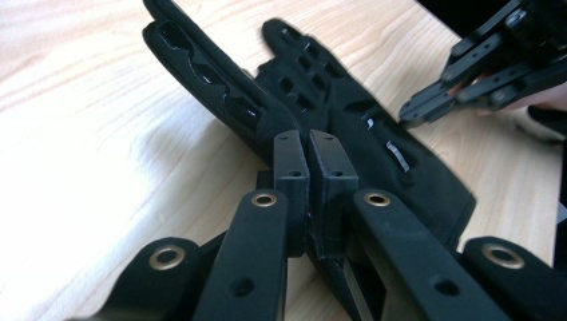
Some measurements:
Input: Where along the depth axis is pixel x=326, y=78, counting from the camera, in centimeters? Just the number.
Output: 24
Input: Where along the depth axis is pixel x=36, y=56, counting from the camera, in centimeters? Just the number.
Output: 17
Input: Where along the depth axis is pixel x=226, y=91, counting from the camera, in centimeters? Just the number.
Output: 14
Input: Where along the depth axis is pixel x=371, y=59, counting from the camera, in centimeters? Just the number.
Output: 29
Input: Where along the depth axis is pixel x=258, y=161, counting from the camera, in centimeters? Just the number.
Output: 19
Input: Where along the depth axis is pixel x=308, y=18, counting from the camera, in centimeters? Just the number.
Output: 29
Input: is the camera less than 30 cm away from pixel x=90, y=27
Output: yes
